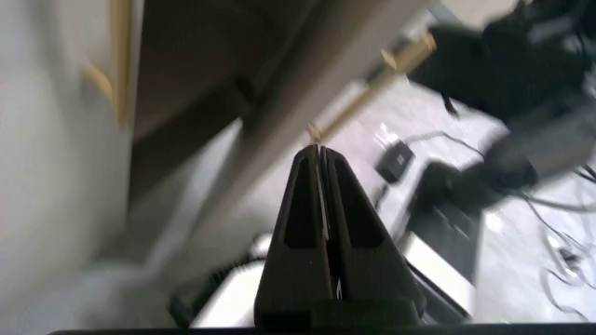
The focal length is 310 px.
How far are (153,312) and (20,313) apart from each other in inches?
8.38

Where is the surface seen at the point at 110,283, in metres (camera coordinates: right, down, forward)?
(-0.372, 0.225, 0.596)

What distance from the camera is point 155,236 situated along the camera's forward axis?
67.4cm

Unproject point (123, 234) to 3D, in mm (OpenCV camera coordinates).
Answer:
(-374, 136, 646)

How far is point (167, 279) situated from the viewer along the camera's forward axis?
0.656 meters

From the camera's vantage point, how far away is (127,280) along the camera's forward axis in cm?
61.4

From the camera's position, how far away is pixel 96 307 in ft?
1.868

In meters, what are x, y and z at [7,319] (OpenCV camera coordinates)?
(-0.487, 0.251, 0.503)

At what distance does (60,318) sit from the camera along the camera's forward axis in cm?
53.6

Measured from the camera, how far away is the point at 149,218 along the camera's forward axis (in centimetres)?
68.2

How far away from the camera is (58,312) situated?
0.537m

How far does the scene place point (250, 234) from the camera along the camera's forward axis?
2.660ft

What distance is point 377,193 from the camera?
1.114 metres
